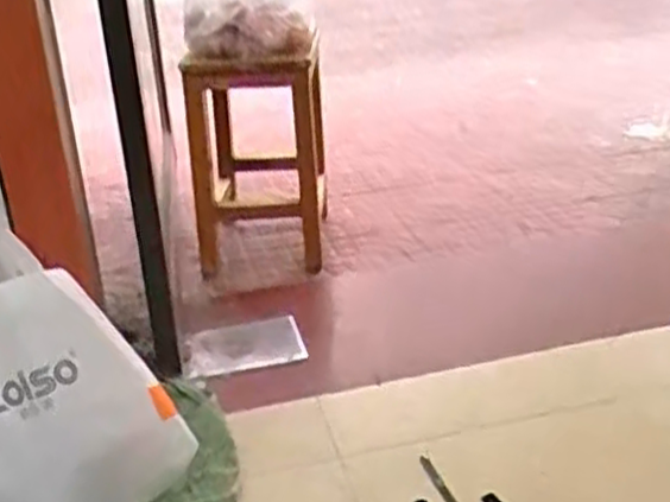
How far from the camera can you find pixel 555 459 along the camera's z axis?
1050 mm

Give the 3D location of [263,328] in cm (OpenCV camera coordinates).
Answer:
(-10.4, 11.2, 131.4)

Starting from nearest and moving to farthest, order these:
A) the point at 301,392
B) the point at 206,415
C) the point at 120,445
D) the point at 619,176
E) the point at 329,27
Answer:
the point at 120,445, the point at 206,415, the point at 301,392, the point at 619,176, the point at 329,27

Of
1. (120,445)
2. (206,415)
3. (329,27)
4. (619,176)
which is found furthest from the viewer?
(329,27)

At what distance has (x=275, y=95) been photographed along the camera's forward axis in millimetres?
1483

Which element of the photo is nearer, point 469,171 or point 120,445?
point 120,445

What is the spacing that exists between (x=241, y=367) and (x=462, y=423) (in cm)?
31.3

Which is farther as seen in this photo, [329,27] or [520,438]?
[329,27]

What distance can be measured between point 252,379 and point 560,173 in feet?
2.526

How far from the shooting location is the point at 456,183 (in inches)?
65.70

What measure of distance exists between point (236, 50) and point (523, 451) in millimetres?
696

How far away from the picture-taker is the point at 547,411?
3.776 ft

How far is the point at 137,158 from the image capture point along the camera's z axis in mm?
1078

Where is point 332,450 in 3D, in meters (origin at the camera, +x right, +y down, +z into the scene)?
(-0.004, 0.252, 1.136)

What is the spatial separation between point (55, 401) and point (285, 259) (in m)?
0.719

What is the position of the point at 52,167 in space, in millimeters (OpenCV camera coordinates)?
(-289, -85, 936)

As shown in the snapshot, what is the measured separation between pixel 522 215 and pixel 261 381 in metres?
0.686

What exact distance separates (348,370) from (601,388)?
58.8 cm

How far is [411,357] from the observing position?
1638 mm

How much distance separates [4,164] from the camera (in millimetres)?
961

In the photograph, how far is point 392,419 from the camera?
3.838ft

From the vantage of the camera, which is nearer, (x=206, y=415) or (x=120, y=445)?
(x=120, y=445)

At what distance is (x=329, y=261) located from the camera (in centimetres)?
160.7
